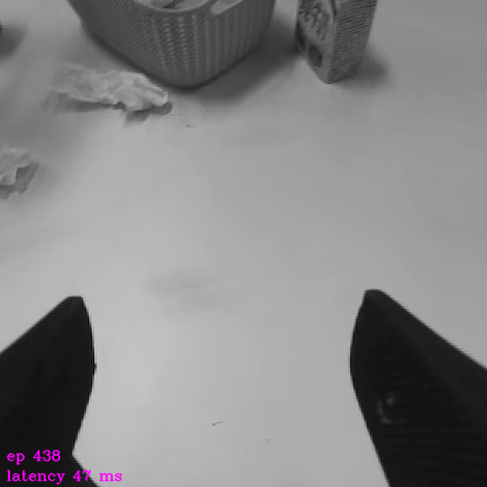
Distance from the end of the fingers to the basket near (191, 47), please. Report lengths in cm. 33.8
